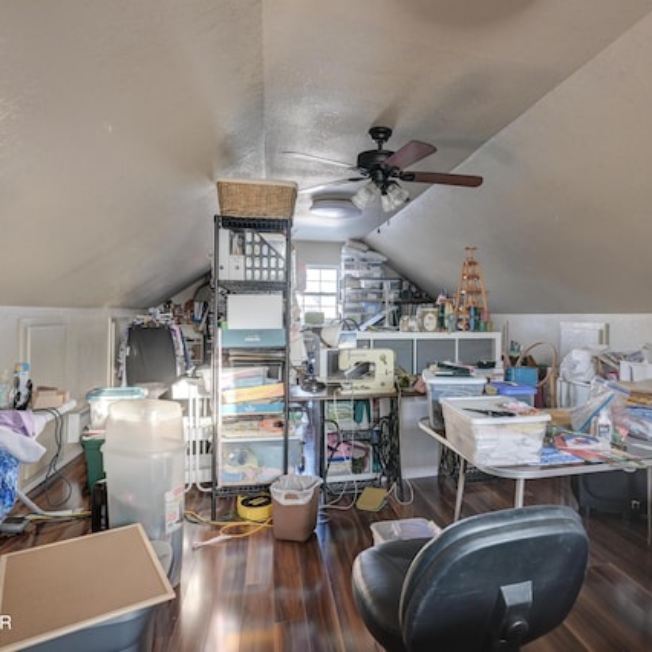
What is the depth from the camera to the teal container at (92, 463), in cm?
298.0
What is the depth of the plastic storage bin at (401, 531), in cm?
225.3
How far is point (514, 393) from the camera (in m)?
2.50
